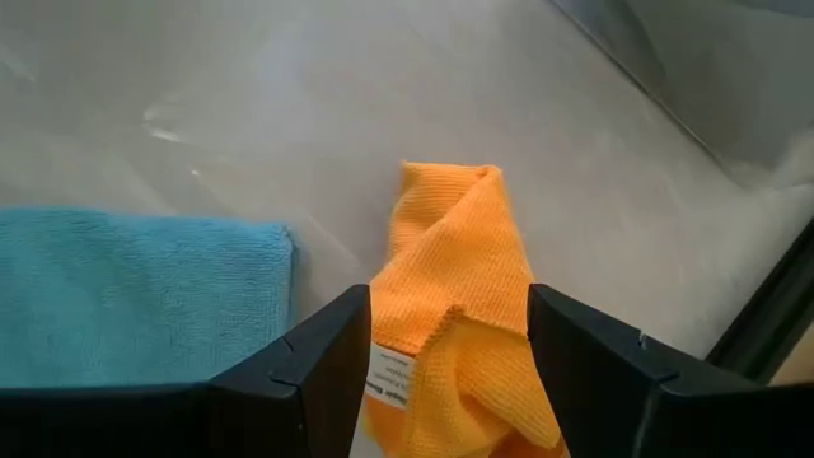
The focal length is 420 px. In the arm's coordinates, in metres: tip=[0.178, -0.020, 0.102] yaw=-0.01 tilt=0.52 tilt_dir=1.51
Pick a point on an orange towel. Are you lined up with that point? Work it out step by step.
Orange towel: at (454, 305)
Where the gripper would land: (438, 302)
Gap right in the image ≈ 0.006 m
Gap up in the image ≈ -0.001 m
Image right, in the arm's axes = (cos(yaw), sin(yaw)) = (cos(-0.01), sin(-0.01)) = (1.000, -0.010)
Image up, in the arm's axes = (-sin(yaw), cos(yaw)) = (0.010, 1.000)
Move = gap right × image right + gap up × image up = 0.006 × (1.000, -0.010) + (-0.001) × (0.010, 1.000) = (0.006, -0.001) m
Target = tip + move = (0.178, -0.020) + (0.006, -0.001) = (0.184, -0.021) m
Distance to move = √(0.006² + (-0.001)²) = 0.006 m
Lined up (within 0.02 m)? 0.006 < 0.02, so yes
